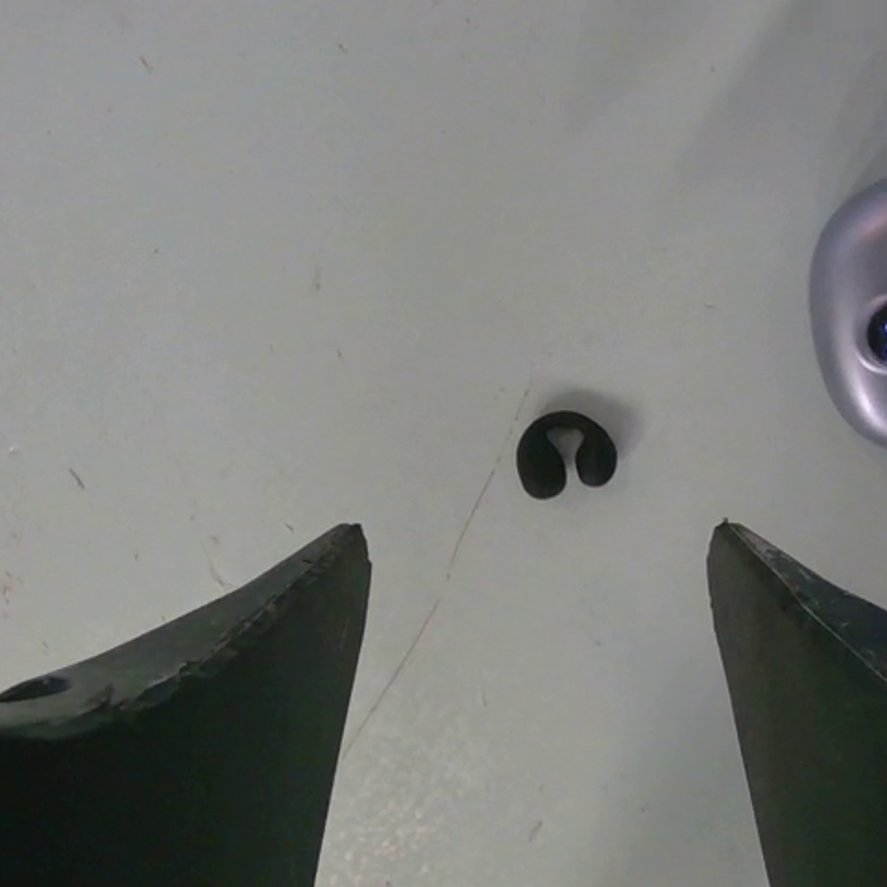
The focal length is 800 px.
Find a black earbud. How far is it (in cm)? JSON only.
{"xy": [542, 466], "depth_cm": 21.3}
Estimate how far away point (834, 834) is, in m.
0.086
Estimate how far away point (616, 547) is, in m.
0.227
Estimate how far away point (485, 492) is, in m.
0.229
